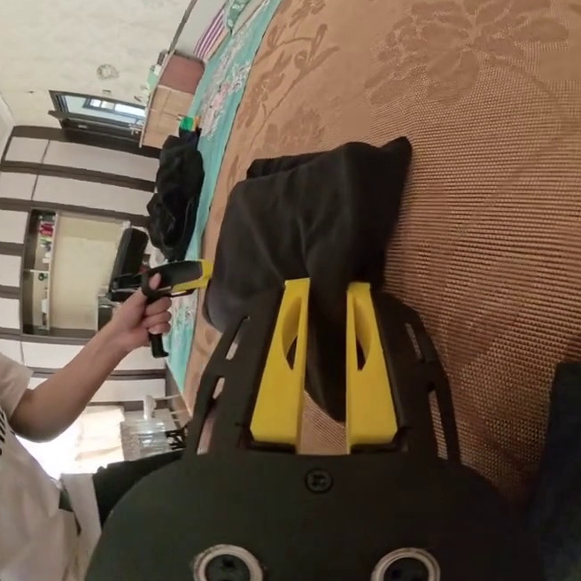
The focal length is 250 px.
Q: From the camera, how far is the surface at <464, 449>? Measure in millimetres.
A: 105 millimeters
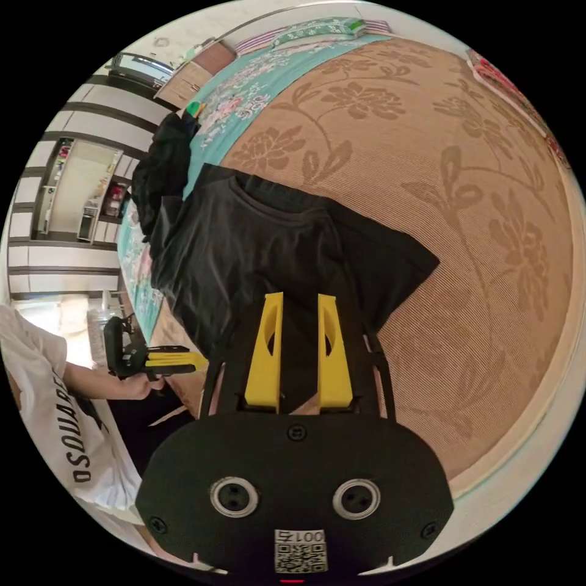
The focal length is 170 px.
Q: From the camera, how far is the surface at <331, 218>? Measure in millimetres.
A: 207 millimeters
